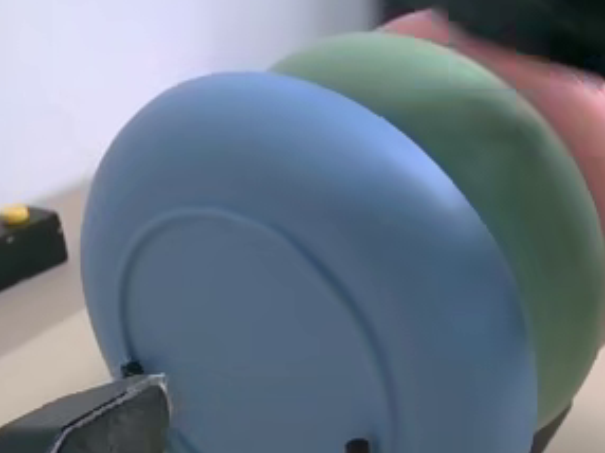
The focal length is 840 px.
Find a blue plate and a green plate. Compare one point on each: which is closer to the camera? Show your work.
Blue plate: at (284, 261), depth ≈ 24.8 cm
Green plate: at (472, 123), depth ≈ 27.4 cm
Comparison: 24.8 < 27.4
Closer to the camera: blue plate
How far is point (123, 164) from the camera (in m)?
0.271
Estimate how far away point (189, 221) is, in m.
0.260
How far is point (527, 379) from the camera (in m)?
0.259
